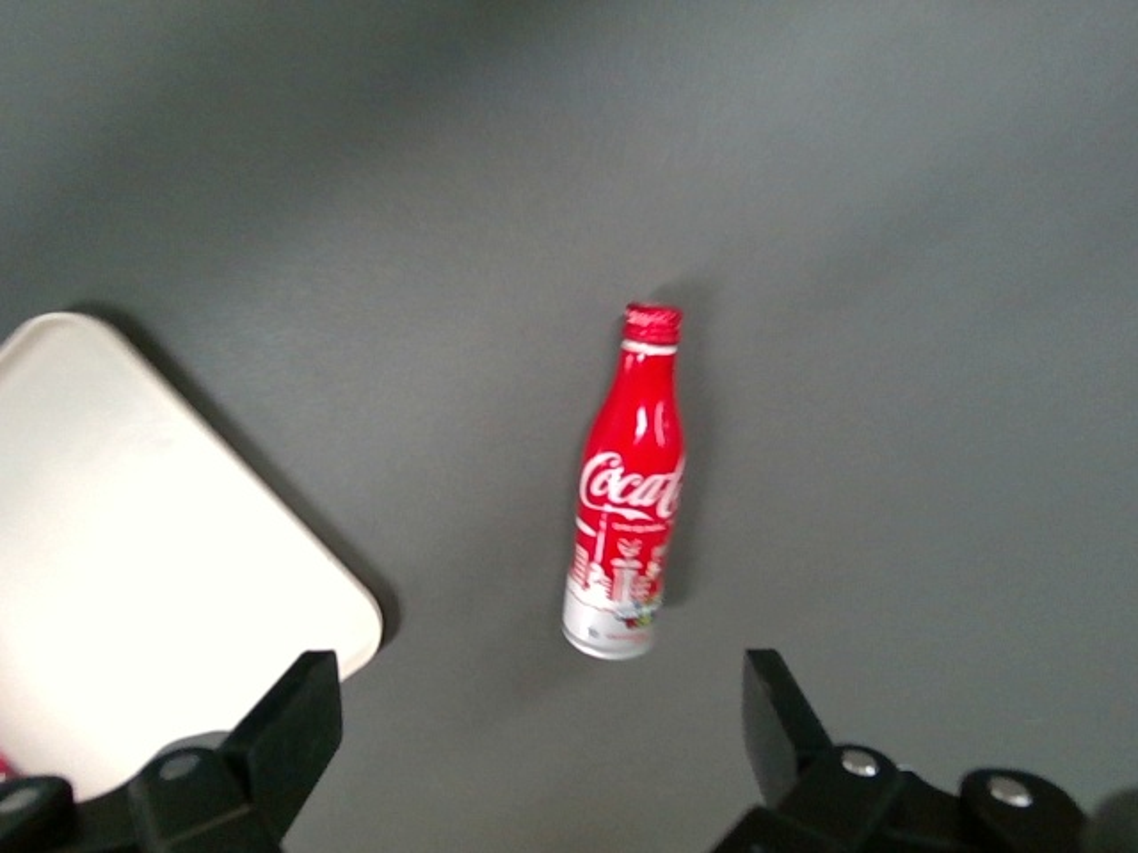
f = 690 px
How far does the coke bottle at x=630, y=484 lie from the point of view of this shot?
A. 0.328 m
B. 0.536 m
A
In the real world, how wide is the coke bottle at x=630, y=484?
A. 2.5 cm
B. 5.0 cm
B
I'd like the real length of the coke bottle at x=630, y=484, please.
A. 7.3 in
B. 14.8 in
A
